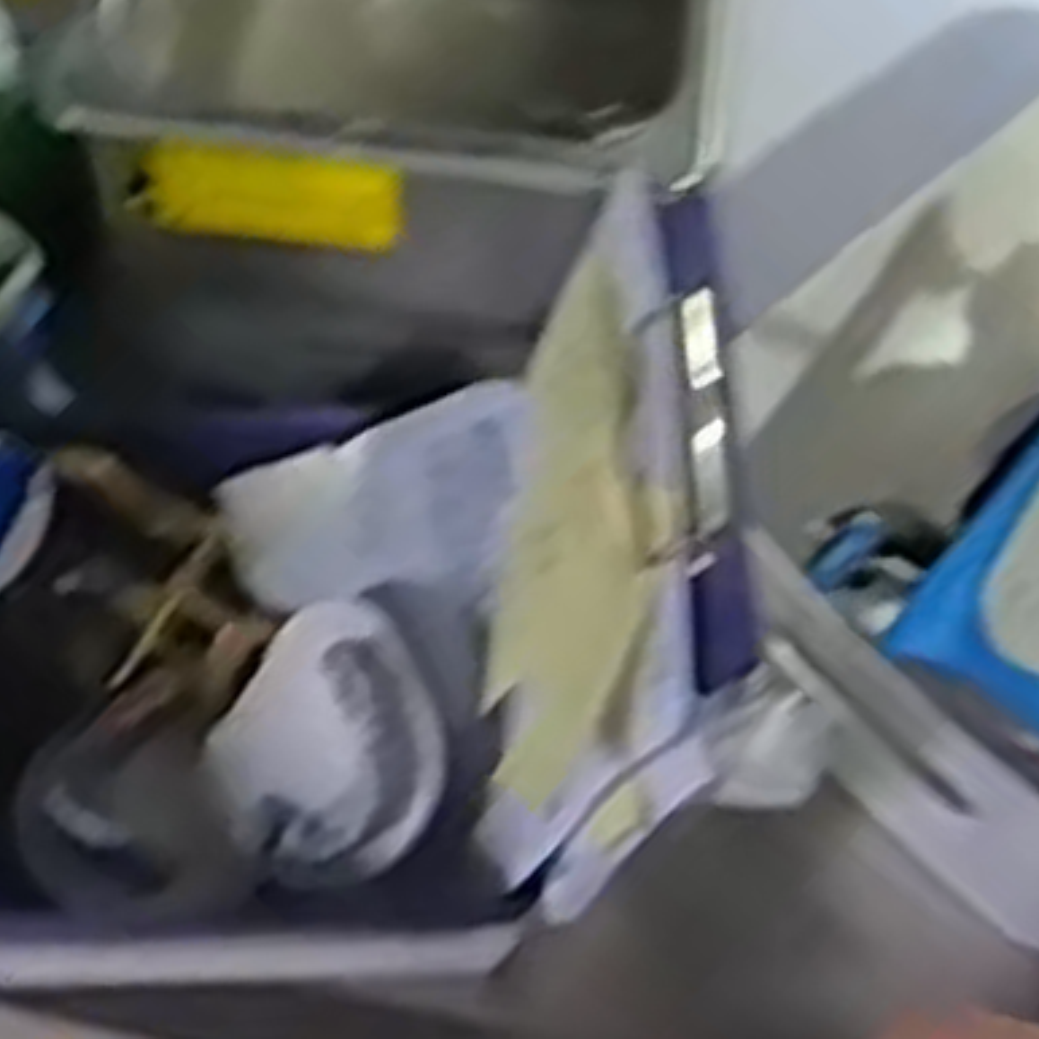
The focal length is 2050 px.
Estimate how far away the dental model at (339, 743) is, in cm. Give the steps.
Edge pixels: (321, 600), (320, 889)
Real size: about 8.1 cm
Size in pixels = sqrt((321 - 320)^2 + (889 - 600)^2) = 289 px
Distance = focal length * real size / size in pixels = 2050 * 8.1 / 289 = 57.5 cm
